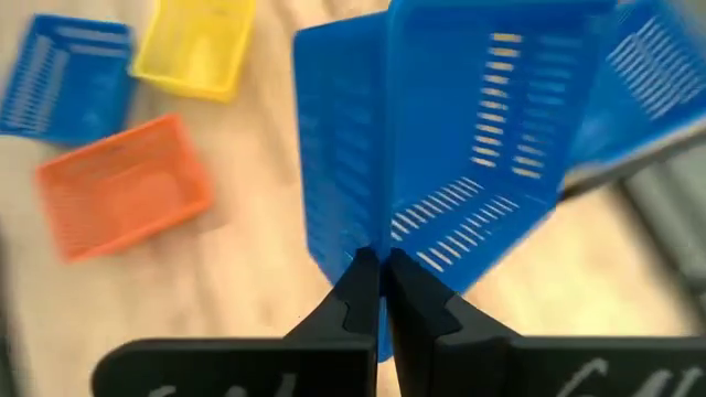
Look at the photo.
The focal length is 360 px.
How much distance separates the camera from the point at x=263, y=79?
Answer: 0.479 m
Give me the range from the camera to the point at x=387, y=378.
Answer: 0.398 m
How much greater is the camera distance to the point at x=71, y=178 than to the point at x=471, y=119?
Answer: 0.160 m
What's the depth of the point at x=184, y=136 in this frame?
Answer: 0.391 m
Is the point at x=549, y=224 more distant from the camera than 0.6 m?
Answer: no
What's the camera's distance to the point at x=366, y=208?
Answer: 0.108 m
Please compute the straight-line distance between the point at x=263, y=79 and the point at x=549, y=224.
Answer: 0.421 m
